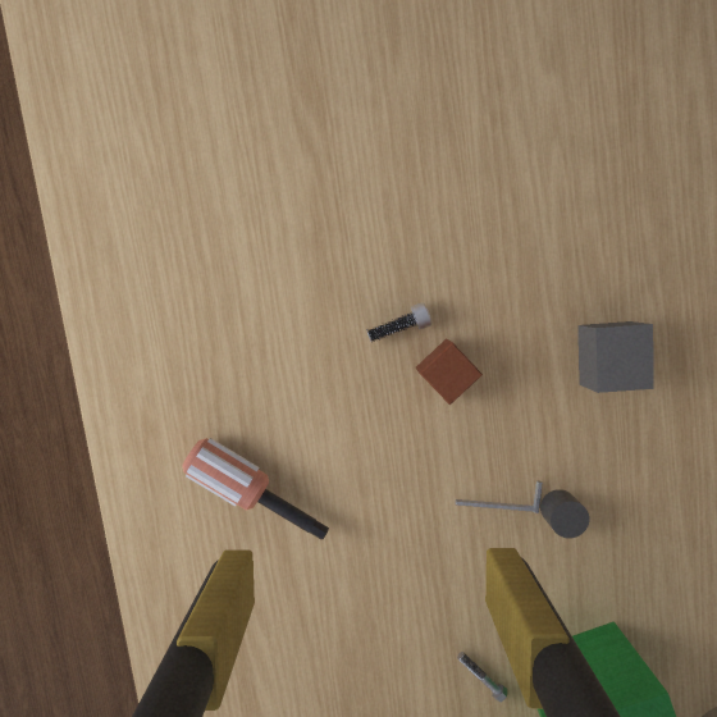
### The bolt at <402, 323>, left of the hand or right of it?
Right

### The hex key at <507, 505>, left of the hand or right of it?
Right

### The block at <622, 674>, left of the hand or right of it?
Right

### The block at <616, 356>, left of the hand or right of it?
Right

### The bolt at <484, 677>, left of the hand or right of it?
Right

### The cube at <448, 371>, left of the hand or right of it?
Right

